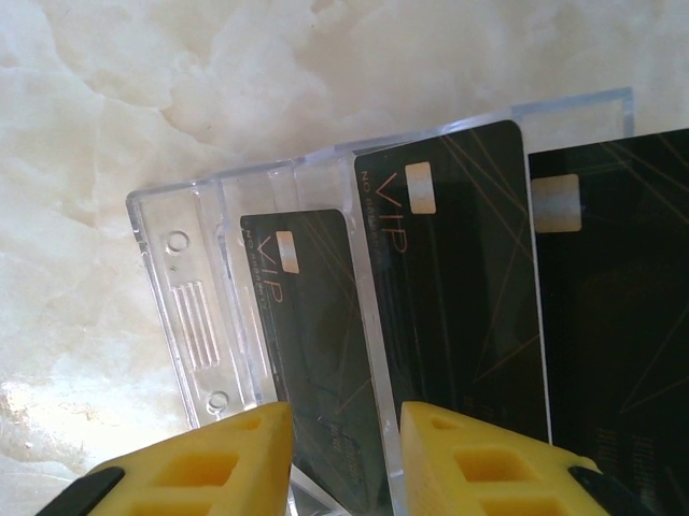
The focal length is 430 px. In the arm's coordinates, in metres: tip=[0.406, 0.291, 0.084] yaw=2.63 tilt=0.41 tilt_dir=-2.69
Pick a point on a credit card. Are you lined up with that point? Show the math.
Credit card: pixel (444, 198)
Spot straight below the gripper: (299, 332)
Offset right in the image ≈ 0.020 m
Offset up in the image ≈ 0.049 m
Image right, in the arm's axes = (cos(yaw), sin(yaw)) = (cos(2.63), sin(2.63)) = (-0.872, 0.490)
Image up, in the arm's axes = (-sin(yaw), cos(yaw)) = (-0.490, -0.872)
Move = offset right × image right + offset up × image up = 0.020 × (-0.872, 0.490) + 0.049 × (-0.490, -0.872) = (-0.041, -0.033) m
Target = tip + move = (0.406, 0.291) + (-0.041, -0.033) = (0.365, 0.258) m
Distance to move = √((-0.041)² + (-0.033)²) = 0.053 m
Lined up (within 0.02 m)? 0.053 ≥ 0.02, so no
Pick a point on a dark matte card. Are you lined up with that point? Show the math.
Dark matte card: pixel (307, 298)
Spot straight below the gripper: (299, 332)
Offset right in the image ≈ -0.003 m
Offset up in the image ≈ 0.022 m
Image right, in the arm's axes = (cos(yaw), sin(yaw)) = (cos(2.63), sin(2.63)) = (-0.872, 0.490)
Image up, in the arm's axes = (-sin(yaw), cos(yaw)) = (-0.490, -0.872)
Move = offset right × image right + offset up × image up = -0.003 × (-0.872, 0.490) + 0.022 × (-0.490, -0.872) = (-0.008, -0.021) m
Target = tip + move = (0.406, 0.291) + (-0.008, -0.021) = (0.398, 0.270) m
Distance to move = √((-0.008)² + (-0.021)²) = 0.022 m
Lined up (within 0.02 m)? 0.022 ≥ 0.02, so no
